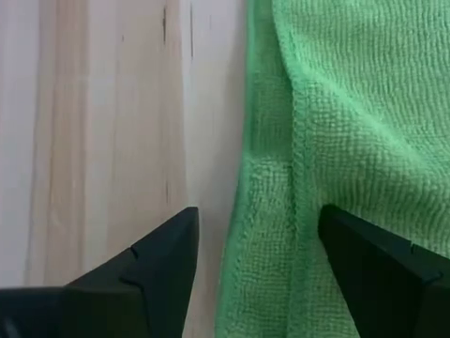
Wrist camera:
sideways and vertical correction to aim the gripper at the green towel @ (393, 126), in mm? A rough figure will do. right: 40 mm; up: 34 mm
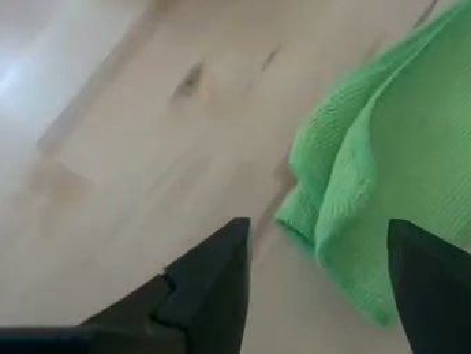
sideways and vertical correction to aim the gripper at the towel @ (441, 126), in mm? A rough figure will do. right: 57 mm; up: 6 mm
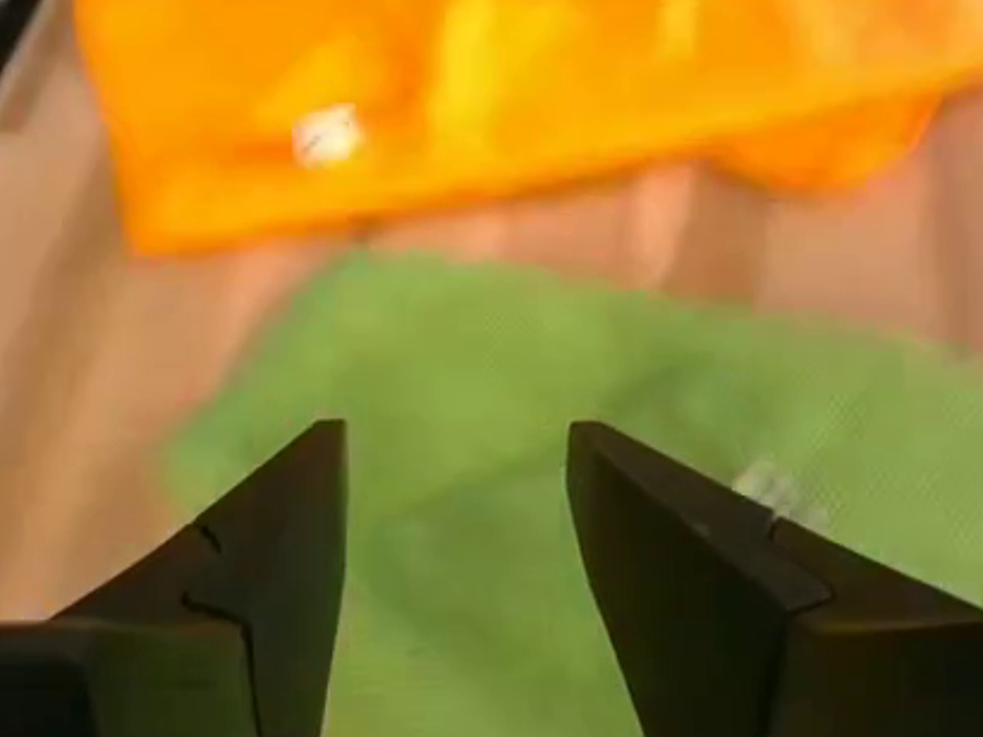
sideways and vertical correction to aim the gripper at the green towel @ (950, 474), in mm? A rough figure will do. right: 146 mm; down: 64 mm
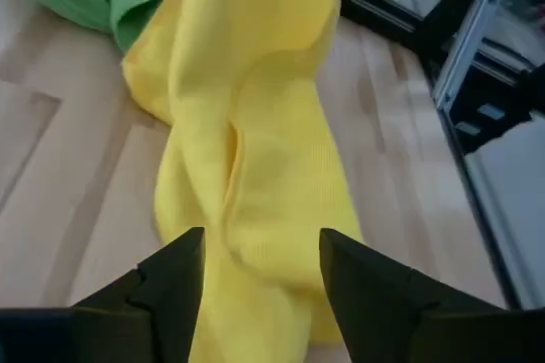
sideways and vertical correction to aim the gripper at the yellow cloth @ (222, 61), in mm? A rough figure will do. left: 16 mm; up: 58 mm
